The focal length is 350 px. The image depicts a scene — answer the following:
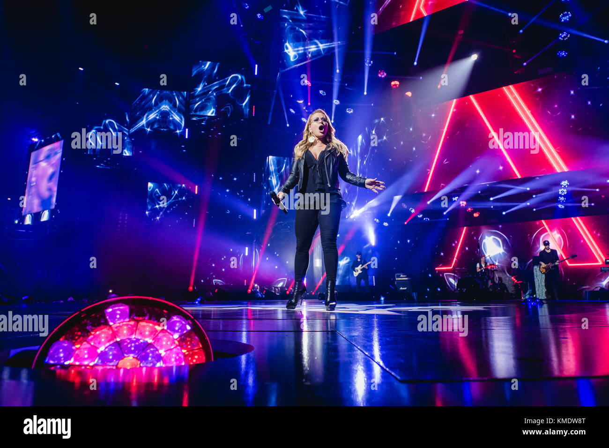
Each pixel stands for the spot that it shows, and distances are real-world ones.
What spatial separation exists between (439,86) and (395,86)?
1148mm

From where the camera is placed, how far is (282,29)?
7.30 metres

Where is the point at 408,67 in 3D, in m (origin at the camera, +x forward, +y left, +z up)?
(8.02, -2.35, 3.54)

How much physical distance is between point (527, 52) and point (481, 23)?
166 centimetres

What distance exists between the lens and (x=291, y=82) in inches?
320

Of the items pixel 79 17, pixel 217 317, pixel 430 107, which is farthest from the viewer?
pixel 430 107

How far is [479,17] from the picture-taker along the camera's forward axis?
6312mm

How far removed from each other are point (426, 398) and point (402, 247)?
1218 centimetres

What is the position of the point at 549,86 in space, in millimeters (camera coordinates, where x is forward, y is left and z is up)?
(9914, -6876, 3855)

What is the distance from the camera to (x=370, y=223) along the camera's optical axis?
1145cm

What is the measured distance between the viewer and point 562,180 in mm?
9062

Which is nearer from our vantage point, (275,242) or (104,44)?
(104,44)

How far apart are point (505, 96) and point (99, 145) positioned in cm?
1181

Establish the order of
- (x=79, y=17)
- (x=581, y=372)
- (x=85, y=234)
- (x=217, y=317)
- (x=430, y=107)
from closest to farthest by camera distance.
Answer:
(x=581, y=372) < (x=217, y=317) < (x=79, y=17) < (x=85, y=234) < (x=430, y=107)

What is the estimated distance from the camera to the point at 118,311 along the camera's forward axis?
117cm

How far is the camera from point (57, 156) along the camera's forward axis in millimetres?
10242

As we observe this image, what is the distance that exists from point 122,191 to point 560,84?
12.4 meters

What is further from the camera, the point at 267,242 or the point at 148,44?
the point at 267,242

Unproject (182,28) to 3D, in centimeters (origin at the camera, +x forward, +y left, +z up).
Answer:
(813, 281, 450)

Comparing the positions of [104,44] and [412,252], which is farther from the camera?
[412,252]

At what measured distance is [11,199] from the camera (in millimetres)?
10992

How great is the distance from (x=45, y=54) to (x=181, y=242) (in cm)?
569

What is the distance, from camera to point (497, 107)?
1055cm
